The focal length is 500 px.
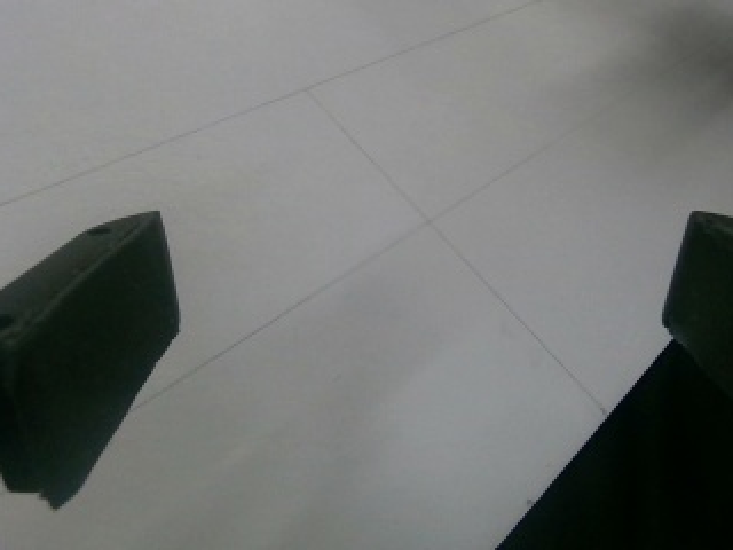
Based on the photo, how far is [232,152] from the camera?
21.9 centimetres

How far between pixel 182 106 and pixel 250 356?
12.2 centimetres

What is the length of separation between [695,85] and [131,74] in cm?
34.1

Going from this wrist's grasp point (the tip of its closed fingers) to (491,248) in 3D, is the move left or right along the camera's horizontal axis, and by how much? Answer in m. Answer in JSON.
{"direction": "right", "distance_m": 0.046}

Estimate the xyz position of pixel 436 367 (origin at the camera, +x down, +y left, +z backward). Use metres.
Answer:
(0.035, -0.027, -0.189)

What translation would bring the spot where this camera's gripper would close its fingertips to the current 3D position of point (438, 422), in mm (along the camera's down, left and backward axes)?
(58, -16, -71)

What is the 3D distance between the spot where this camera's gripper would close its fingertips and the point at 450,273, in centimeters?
10.6

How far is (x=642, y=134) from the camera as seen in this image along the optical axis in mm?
284

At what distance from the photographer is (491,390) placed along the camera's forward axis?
0.189 meters

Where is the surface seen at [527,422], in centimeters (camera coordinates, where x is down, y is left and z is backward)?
(5.6, -6.1, -18.5)

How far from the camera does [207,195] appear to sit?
0.206 m

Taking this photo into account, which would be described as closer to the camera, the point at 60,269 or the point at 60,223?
the point at 60,269

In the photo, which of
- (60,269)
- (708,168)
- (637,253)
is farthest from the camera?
(708,168)

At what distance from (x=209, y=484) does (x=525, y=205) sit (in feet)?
0.591

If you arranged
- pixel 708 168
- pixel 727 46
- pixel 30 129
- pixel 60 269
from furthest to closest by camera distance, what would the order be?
pixel 727 46
pixel 708 168
pixel 30 129
pixel 60 269

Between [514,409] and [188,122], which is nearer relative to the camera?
[514,409]

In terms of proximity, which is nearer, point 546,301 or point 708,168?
point 546,301

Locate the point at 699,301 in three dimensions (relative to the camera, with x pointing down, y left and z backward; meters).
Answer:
(0.004, -0.053, -0.077)

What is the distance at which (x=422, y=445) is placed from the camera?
0.174 m

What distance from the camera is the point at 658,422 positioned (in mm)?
196

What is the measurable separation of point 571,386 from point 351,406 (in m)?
0.090

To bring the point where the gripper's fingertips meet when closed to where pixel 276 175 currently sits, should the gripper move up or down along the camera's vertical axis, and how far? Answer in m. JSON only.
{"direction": "up", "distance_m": 0.039}

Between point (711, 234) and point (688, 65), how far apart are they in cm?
33.9

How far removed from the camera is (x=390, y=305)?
19.8cm

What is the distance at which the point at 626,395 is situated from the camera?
199 millimetres

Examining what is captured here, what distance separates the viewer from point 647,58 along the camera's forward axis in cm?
32.4

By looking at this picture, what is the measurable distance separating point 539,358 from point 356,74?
0.168 meters
